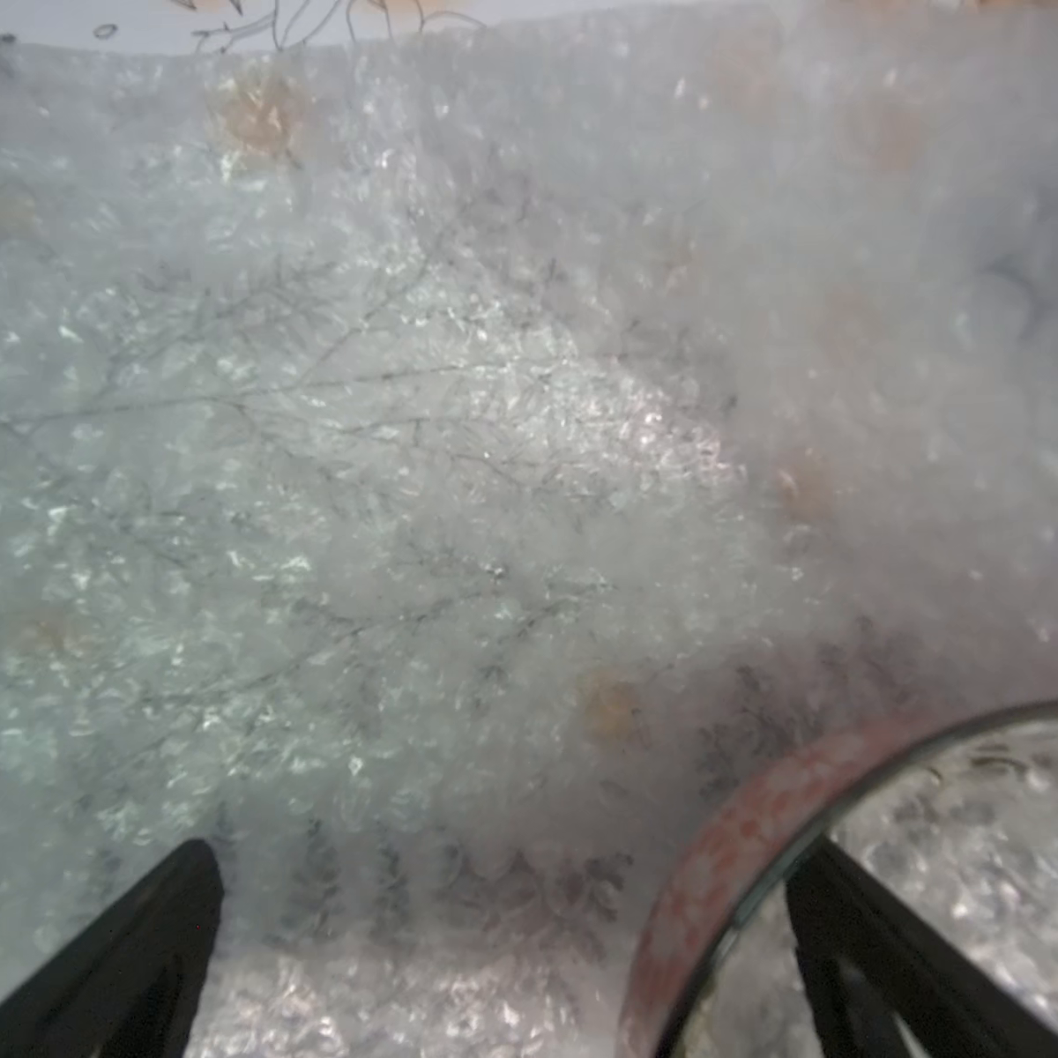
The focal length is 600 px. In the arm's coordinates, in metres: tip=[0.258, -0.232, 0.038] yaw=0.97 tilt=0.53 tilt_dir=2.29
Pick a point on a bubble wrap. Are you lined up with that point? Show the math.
Bubble wrap: at (331, 460)
Spot straight below the gripper: (478, 798)
Gap right in the image: about -0.029 m
Gap up in the image: about 0.064 m
Image right, in the arm's axes = (cos(yaw), sin(yaw)) = (cos(0.97), sin(0.97)) = (0.565, 0.825)
Image up, in the arm's axes = (-sin(yaw), cos(yaw)) = (-0.825, 0.565)
Move = gap right * image right + gap up * image up = -0.029 * (0.565, 0.825) + 0.064 * (-0.825, 0.565) = (-0.069, 0.012) m
Target = tip + move = (0.258, -0.232) + (-0.069, 0.012) = (0.189, -0.220) m
Distance to move = sqrt((-0.069)^2 + 0.012^2) = 0.070 m
Lined up (within 0.02 m)? 0.070 >= 0.02, so no
